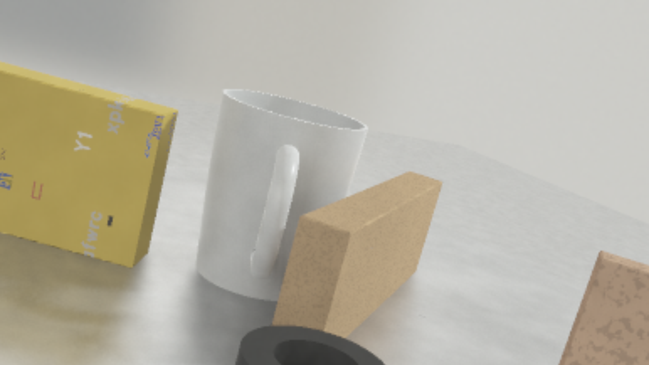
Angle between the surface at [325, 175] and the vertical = 3°
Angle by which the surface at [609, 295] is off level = 90°
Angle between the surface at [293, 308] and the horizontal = 90°
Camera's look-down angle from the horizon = 12°
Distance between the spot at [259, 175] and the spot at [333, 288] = 7.4 cm
